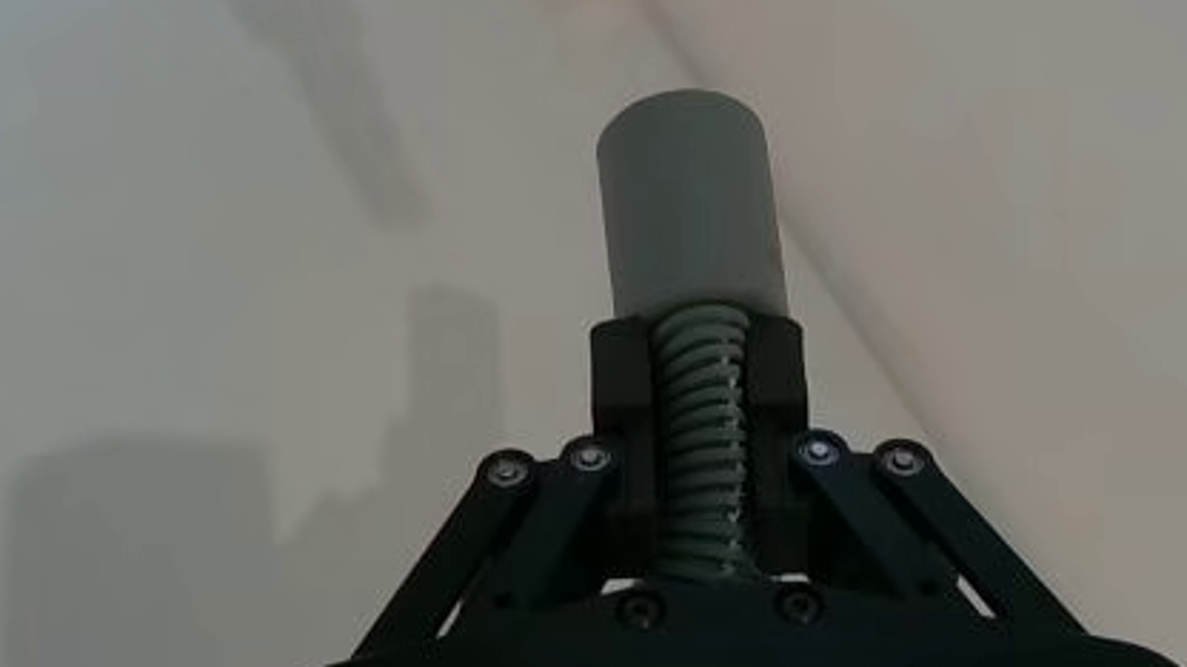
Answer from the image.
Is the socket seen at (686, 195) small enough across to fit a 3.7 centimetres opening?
yes
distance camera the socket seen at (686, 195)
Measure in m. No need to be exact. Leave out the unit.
0.17
